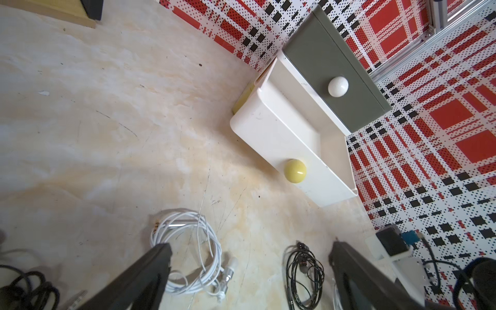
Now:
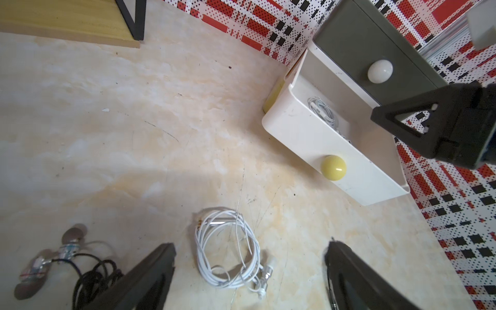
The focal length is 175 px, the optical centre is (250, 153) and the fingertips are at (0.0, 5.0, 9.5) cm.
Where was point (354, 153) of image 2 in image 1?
[314, 158]
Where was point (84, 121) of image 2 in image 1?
[12, 104]
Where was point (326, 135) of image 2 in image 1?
[290, 140]
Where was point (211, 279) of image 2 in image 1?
[167, 286]
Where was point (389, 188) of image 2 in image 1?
[342, 191]
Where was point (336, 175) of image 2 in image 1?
[298, 178]
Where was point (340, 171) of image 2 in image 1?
[301, 174]
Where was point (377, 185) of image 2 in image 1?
[332, 188]
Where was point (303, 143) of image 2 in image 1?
[269, 146]
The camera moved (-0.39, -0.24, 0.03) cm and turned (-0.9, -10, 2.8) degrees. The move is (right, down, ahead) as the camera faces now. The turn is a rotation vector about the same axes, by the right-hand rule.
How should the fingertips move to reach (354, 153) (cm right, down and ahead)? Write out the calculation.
Same point in image 1: (314, 158)
Lens distortion: small
Without the rotation = (314, 158) rotated by (0.9, 10, -2.8) degrees = (351, 151)
Parallax in x = 351 − 354 = -3 px, too small to triangulate
Depth by eye ≈ 20.0 cm
Right of the camera = (x − centre x) × depth / focal length = (354 − 250) × 20.0 / 175 = 11.9 cm
Down from the camera = (y − centre y) × depth / focal length = (153 − 153) × 20.0 / 175 = 0.0 cm
Offset = (right, down, depth) − fingertips = (11.9, 0.0, 20.0) − (0.0, 5.0, 9.5) = (11.9, -5.0, 10.5) cm
Between the fingers? no
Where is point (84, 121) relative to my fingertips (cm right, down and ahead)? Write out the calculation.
Same point in image 1: (12, 104)
Lens distortion: small
Without the rotation = (12, 104) rotated by (0.9, 10, -2.8) degrees = (81, 119)
Parallax in x = 81 − 84 = -3 px, too small to triangulate
Depth by eye ≈ 19.0 cm
Right of the camera ≈ -18.1 cm
Down from the camera ≈ -3.2 cm
Offset = (right, down, depth) − fingertips = (-18.1, -3.2, 19.0) − (0.0, 5.0, 9.5) = (-18.1, -8.2, 9.5) cm
Between the fingers? no
